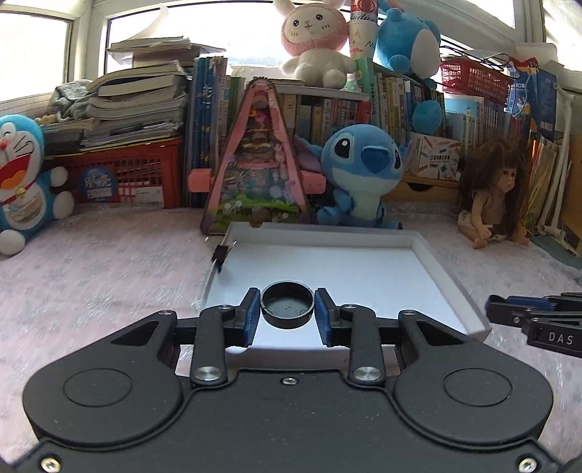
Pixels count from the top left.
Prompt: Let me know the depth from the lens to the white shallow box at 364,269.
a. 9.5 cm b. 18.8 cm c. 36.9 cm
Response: c. 36.9 cm

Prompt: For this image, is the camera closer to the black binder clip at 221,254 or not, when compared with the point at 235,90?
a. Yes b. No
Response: a. Yes

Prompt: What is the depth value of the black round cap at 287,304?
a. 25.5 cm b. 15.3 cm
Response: b. 15.3 cm

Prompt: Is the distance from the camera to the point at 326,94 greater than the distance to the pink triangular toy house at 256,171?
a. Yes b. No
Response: a. Yes

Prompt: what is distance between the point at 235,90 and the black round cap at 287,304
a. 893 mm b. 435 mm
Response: b. 435 mm

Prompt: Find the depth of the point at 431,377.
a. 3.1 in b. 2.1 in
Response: b. 2.1 in

